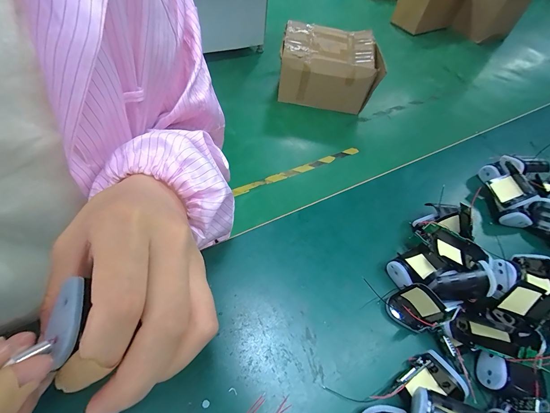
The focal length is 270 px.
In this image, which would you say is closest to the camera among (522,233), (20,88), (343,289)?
(20,88)

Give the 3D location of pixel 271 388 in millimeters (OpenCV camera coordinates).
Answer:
(-3, 140, 207)

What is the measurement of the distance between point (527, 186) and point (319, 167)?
1.103m

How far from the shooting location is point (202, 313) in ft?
0.414

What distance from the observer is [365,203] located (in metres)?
0.320

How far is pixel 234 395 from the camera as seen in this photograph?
20.3 centimetres

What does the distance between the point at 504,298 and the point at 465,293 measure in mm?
34

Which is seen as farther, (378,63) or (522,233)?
(378,63)

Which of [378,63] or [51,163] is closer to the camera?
[51,163]

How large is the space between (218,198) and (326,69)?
160.5 centimetres

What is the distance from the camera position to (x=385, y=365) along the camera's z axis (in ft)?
0.732

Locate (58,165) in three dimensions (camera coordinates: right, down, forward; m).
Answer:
(-0.149, -0.028, 0.185)

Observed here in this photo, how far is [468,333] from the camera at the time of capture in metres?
0.226

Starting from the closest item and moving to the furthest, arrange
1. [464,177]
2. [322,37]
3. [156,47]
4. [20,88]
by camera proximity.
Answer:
[20,88], [156,47], [464,177], [322,37]

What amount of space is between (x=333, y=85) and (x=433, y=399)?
5.374 feet

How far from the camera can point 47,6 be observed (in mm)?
137

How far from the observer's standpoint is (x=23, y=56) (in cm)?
15.5

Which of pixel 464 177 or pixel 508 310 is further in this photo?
pixel 464 177

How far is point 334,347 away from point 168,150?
0.686 ft

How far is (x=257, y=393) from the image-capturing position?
20.5cm

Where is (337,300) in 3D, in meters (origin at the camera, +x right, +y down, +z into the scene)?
(0.058, 0.088, 0.251)

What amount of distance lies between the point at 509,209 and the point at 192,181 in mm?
342

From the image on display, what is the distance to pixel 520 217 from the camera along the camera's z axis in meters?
0.300
